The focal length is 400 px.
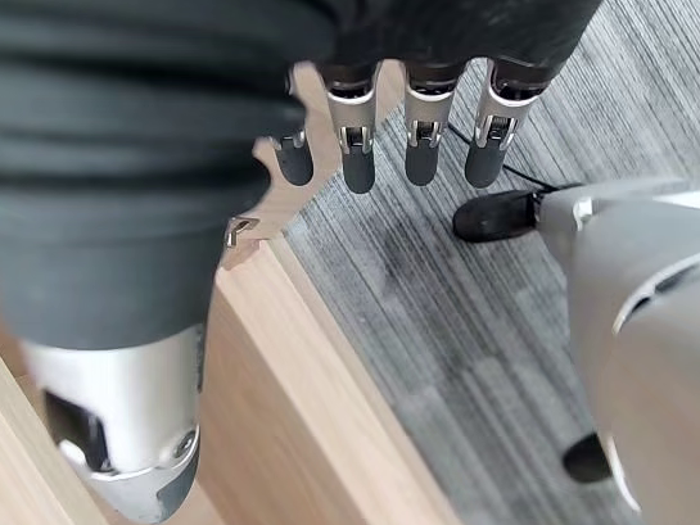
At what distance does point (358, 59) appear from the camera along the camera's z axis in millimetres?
85

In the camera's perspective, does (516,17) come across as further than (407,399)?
No

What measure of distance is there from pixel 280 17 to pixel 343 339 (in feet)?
2.04

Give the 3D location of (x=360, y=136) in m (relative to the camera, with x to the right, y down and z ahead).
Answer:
(0.004, -0.049, 0.161)

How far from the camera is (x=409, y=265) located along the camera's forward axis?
0.63 m

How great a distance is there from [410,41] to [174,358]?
0.233 feet

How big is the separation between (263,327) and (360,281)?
16.7 centimetres

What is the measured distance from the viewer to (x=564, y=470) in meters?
0.62

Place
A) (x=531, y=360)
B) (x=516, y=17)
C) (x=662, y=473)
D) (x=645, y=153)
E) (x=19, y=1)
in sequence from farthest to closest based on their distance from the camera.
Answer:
(x=531, y=360) → (x=645, y=153) → (x=662, y=473) → (x=516, y=17) → (x=19, y=1)

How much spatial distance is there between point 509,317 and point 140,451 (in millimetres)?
605

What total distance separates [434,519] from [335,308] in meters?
0.35

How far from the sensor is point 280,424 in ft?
2.07

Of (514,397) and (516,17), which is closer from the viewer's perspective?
(516,17)

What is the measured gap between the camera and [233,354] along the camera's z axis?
2.062ft

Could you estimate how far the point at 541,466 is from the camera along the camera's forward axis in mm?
626

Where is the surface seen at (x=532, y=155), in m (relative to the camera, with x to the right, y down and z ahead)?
(0.251, -0.147, 0.569)

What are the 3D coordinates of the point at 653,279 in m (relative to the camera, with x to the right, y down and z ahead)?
(0.152, 0.008, 0.207)

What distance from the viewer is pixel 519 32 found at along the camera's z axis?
80mm

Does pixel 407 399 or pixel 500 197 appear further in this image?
pixel 407 399

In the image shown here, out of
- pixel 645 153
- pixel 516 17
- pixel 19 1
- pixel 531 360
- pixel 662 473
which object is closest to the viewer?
pixel 19 1

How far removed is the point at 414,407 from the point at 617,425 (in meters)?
0.47

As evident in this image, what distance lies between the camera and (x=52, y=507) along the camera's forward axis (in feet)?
0.78

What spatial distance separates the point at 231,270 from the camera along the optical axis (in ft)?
1.98
